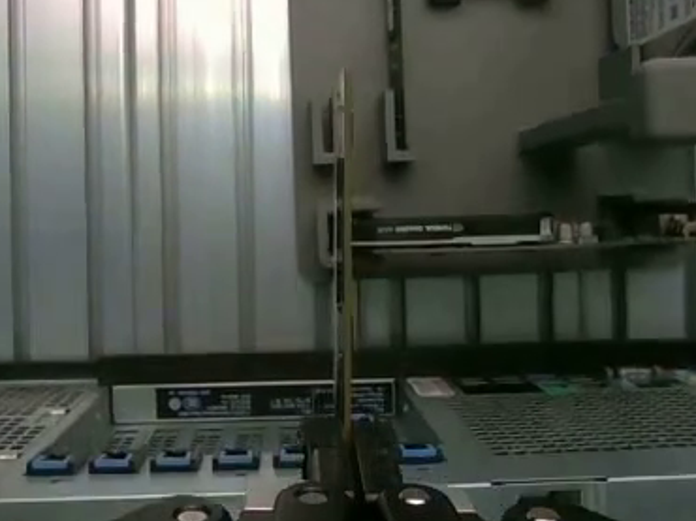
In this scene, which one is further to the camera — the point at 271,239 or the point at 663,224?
the point at 271,239

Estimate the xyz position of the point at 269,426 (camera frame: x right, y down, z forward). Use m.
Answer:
(-0.037, 0.077, 0.352)

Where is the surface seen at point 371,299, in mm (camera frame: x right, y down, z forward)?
(12, 20, 394)

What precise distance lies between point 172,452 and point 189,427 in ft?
0.283

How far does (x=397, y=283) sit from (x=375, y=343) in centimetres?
3.4

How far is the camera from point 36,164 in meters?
0.374

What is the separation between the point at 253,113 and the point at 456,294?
5.63 inches

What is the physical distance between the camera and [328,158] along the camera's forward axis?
0.361m

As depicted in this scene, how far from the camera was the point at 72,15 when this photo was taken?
1.222 ft

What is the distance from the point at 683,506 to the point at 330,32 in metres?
0.265

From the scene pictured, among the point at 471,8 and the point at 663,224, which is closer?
the point at 663,224

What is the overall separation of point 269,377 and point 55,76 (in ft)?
0.630

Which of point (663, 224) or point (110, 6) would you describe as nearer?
point (663, 224)

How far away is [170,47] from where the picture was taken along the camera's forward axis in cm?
37.8

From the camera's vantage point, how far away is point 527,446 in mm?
265

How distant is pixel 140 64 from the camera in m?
0.377

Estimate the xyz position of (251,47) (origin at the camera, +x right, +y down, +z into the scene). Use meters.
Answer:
(-0.051, -0.112, 0.381)

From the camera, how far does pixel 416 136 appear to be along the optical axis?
38.4 cm

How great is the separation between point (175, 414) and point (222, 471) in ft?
0.398

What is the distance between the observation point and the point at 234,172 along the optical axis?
15.07 inches

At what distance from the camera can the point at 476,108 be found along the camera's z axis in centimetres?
38.7
